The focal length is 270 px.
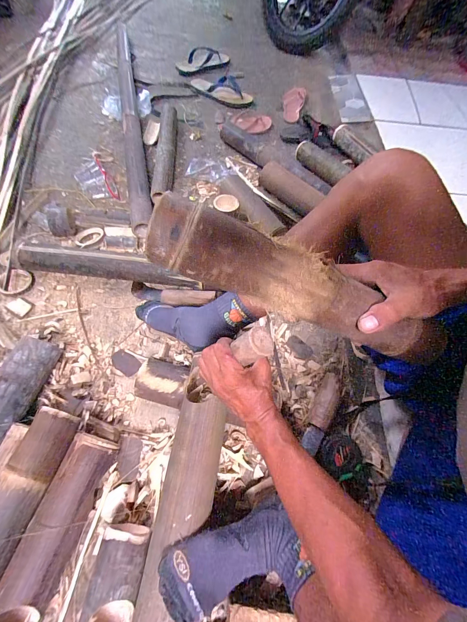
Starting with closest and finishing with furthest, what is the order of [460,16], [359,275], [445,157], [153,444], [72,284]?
[359,275] → [153,444] → [72,284] → [445,157] → [460,16]

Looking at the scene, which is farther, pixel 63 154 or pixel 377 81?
pixel 377 81

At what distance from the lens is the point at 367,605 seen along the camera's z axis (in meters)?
0.230

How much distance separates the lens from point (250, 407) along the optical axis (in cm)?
38.9

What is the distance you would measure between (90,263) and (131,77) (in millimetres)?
1050

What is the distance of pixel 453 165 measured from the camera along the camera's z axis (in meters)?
1.005

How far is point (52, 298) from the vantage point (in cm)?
64.3

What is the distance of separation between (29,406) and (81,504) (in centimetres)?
19.9

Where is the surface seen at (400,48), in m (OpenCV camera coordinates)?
(0.843, -1.328, 1.383)

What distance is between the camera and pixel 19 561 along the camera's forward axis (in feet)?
1.168

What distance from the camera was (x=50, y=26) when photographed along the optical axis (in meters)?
1.256

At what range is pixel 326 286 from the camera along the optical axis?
26.7cm

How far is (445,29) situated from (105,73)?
71.02 inches

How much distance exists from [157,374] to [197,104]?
110.8 centimetres

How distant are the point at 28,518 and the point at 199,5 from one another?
2.554 m

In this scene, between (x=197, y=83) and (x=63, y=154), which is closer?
(x=63, y=154)

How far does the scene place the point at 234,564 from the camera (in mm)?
376

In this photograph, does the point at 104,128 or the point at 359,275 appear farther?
the point at 104,128

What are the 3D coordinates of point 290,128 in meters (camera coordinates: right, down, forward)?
(0.220, -0.708, 1.062)

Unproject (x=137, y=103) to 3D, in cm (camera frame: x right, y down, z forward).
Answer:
(-36.8, -79.5, 104.9)

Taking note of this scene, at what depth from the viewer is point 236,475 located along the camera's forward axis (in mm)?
497

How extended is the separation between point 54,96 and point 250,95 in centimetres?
79.6

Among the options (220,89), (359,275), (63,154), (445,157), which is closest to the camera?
(359,275)
